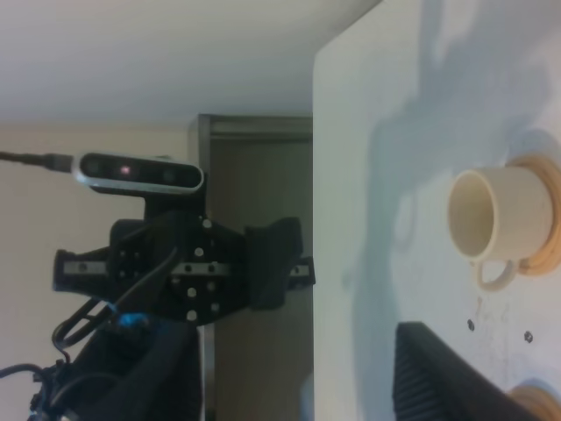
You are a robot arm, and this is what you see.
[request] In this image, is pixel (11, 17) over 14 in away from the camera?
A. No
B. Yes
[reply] B. Yes
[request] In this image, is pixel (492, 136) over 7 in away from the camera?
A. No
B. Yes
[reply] B. Yes
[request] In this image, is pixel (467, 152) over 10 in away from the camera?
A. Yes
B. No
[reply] A. Yes
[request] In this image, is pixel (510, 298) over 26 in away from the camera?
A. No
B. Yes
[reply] A. No
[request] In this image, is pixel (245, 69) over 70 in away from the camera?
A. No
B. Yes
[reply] A. No
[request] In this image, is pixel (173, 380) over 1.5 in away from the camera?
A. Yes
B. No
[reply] A. Yes
